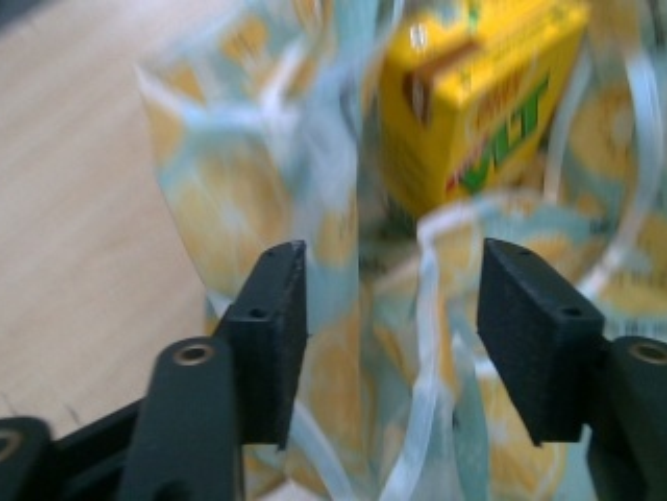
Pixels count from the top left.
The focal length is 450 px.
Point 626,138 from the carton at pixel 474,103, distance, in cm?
approx 10.0 centimeters
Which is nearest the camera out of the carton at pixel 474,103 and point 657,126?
That's the carton at pixel 474,103.
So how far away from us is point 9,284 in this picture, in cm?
Estimated at 25.9 centimeters.
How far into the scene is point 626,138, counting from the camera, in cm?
Estimated at 19.6 centimeters.
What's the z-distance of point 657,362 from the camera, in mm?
The depth is 62 millimeters.
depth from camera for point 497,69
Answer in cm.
Maybe 14.4 centimeters.
